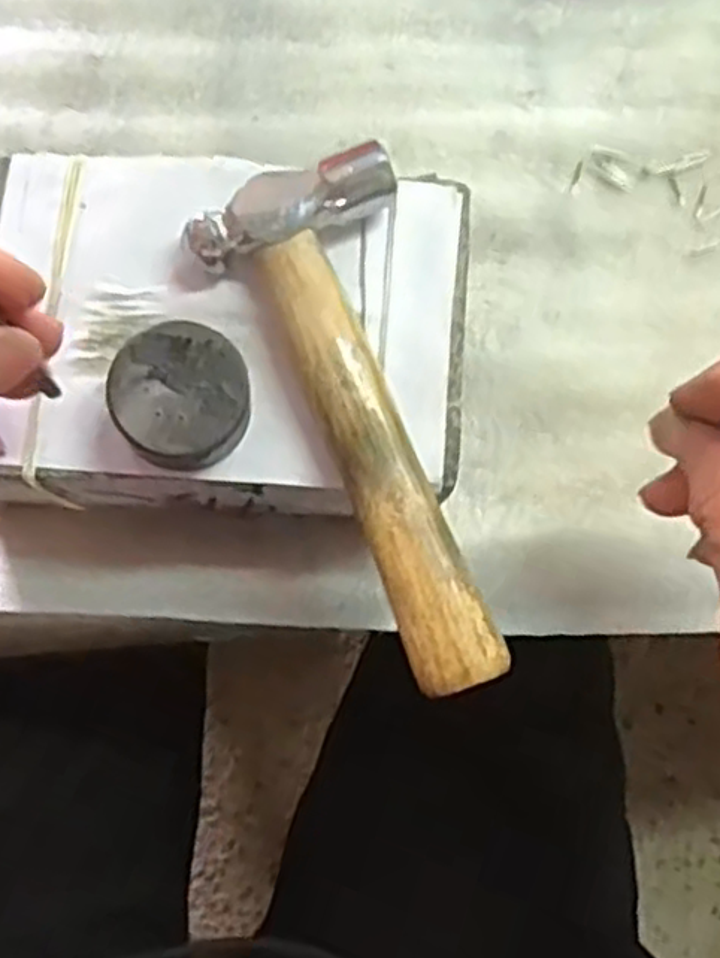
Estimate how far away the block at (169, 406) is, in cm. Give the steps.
Edges: (178, 320), (178, 472)
Real size ≈ 4.2 cm
Size in pixels = 472 - 320 = 152 px
Focal length ≈ 950 px
Distance = focal length × real size / size in pixels = 950 × 4.2 / 152 = 26.2 cm
